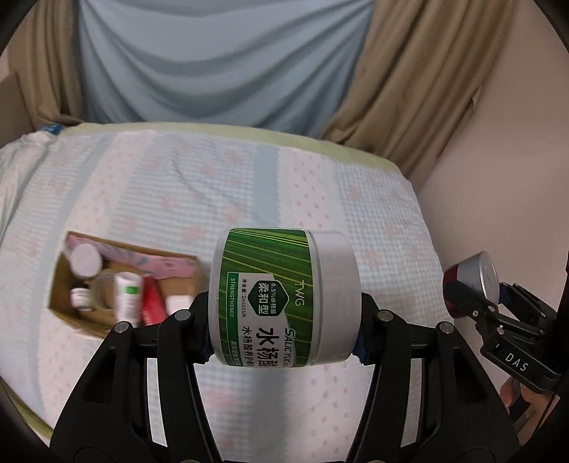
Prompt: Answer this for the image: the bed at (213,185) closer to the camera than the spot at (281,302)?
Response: No.

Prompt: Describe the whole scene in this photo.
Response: A black gripper holds a rounded white object with a green printed label above a bed with pale striped and floral bedding. An open box with several items in it sits on the left of the bed, and a second black gripper on the right holds another object. Blue and brown curtains hang behind the bed, next to a plain wall.

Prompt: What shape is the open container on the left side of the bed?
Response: Rectangular, like a shallow box

